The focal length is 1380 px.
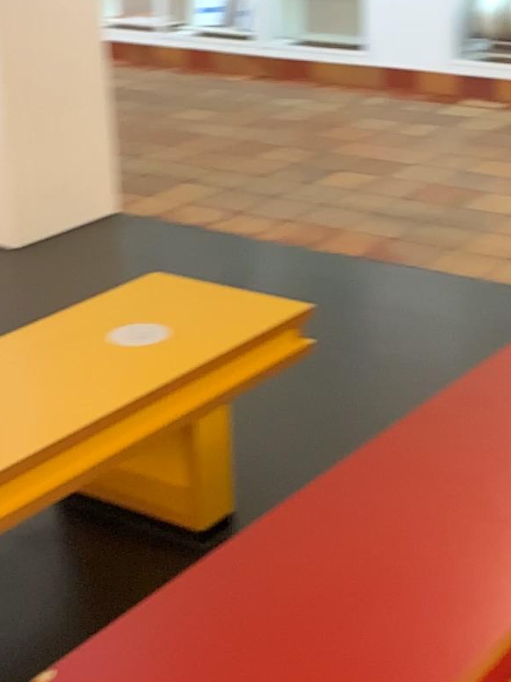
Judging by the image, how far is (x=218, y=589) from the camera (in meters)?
2.16

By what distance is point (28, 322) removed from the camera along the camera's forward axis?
448cm

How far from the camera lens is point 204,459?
124 inches

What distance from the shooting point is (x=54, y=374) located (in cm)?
295

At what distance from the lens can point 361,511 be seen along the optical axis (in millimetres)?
2362

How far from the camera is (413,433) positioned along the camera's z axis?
261 centimetres
